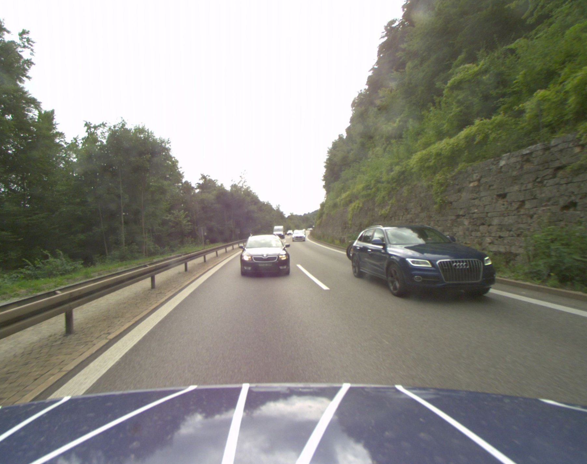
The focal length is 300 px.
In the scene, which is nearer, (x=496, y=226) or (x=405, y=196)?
(x=496, y=226)

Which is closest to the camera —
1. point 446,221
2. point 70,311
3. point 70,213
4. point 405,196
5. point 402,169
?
point 70,311

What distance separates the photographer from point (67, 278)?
13747 mm

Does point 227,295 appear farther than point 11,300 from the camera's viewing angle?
No

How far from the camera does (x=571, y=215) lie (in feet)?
28.3

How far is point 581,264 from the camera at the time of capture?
7.23 metres

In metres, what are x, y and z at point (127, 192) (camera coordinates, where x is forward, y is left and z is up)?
(27.26, 16.58, 3.95)

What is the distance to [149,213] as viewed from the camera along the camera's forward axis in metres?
32.9

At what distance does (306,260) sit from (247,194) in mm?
51156

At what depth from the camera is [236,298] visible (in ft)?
24.7

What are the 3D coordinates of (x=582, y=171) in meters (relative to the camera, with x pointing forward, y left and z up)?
(8.49, -6.85, 1.46)

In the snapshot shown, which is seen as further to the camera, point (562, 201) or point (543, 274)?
point (562, 201)

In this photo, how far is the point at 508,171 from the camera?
10.8m

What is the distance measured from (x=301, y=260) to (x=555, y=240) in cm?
1071

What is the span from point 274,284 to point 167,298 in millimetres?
3344

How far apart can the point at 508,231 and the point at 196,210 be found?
4489 cm

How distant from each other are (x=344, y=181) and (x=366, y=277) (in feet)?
120

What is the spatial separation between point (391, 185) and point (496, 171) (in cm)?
1010

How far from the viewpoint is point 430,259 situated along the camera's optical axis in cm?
833

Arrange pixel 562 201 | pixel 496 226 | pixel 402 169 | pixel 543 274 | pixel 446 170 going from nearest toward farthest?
1. pixel 543 274
2. pixel 562 201
3. pixel 496 226
4. pixel 446 170
5. pixel 402 169

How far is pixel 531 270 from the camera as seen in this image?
337 inches

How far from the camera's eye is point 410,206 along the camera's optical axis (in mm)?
16927

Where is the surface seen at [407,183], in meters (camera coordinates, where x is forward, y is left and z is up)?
(18.99, -6.47, 2.87)
